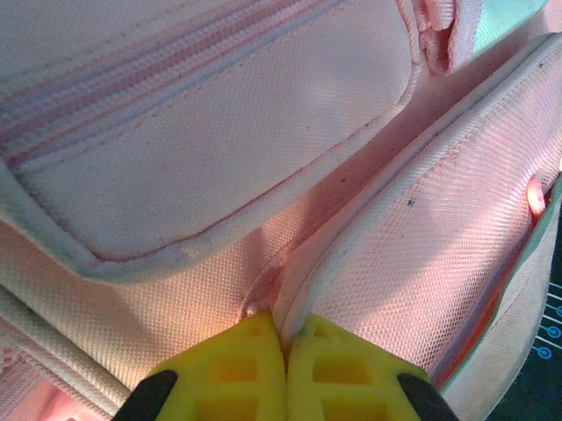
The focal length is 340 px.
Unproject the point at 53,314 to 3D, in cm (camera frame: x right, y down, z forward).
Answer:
(-5.0, 2.3, 7.5)

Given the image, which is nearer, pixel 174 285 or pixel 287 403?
pixel 287 403

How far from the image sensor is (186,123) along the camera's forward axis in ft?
0.252

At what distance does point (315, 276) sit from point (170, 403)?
0.042 meters

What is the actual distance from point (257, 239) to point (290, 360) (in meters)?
0.038

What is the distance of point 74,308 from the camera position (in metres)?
0.076

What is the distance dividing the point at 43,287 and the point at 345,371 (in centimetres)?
6.7

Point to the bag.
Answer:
(219, 158)

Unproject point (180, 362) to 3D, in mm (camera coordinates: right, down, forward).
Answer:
(-19, 30, 66)

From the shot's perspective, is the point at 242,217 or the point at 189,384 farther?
the point at 242,217

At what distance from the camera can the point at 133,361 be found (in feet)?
0.274

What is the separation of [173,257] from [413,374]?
0.054 m

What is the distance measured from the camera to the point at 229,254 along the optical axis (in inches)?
3.64

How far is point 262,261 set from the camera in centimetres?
9.8

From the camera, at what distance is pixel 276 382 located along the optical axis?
0.195 ft

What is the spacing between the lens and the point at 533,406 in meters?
0.530

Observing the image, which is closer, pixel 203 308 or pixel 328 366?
pixel 328 366

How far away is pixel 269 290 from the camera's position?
9.9cm
